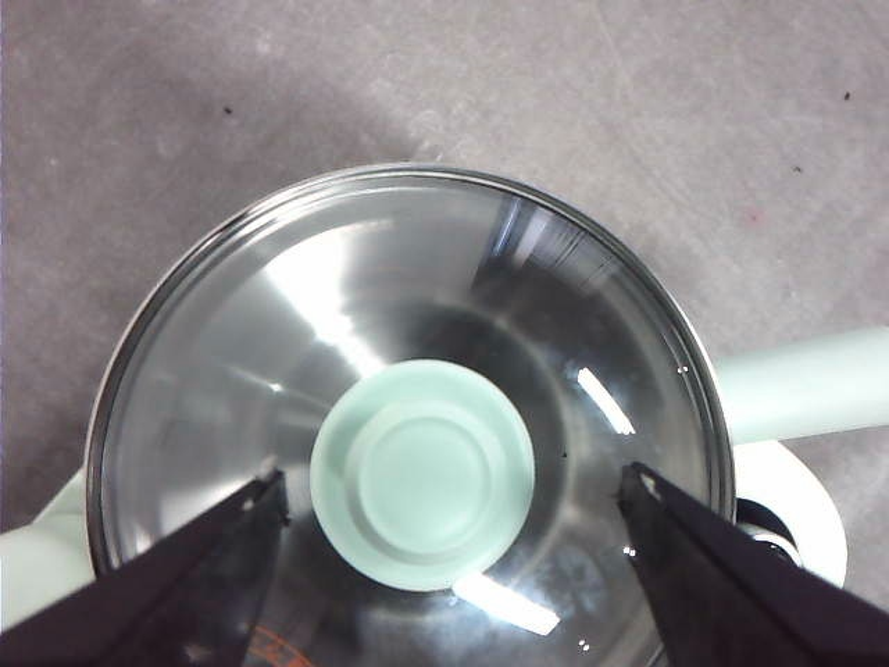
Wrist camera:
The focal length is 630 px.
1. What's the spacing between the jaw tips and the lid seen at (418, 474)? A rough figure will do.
1 centimetre.
